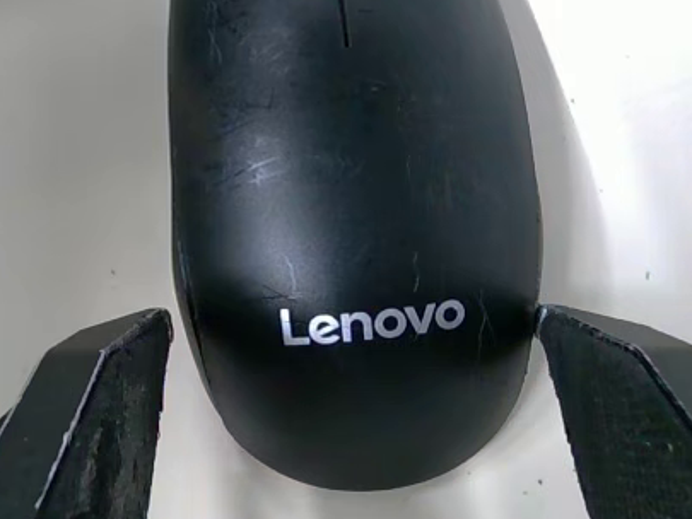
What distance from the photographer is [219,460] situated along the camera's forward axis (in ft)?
0.37

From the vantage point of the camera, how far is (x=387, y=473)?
0.331 feet

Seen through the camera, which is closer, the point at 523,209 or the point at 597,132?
the point at 523,209

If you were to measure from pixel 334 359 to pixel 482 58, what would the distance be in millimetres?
59

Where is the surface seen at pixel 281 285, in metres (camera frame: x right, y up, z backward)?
(-0.010, -0.004, -0.098)

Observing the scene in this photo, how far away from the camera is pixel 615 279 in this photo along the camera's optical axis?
0.404ft

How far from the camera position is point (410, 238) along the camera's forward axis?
0.10m

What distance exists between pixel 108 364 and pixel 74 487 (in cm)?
1.5

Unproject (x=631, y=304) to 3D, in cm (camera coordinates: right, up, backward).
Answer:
(5.0, -0.8, -12.2)

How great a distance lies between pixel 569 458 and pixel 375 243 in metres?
0.05

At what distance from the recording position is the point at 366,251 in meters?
0.10

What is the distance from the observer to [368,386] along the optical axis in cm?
9.3

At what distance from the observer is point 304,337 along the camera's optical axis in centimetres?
9.4

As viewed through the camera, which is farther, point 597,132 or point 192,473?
point 597,132

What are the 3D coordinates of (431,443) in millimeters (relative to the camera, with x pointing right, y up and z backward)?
(13, -27, -100)

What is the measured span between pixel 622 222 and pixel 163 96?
0.09 m

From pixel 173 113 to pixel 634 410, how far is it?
8.5 centimetres

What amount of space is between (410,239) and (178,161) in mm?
42

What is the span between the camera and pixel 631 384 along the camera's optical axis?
0.261 ft

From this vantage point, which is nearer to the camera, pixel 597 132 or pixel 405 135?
pixel 405 135

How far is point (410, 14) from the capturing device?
11.3cm
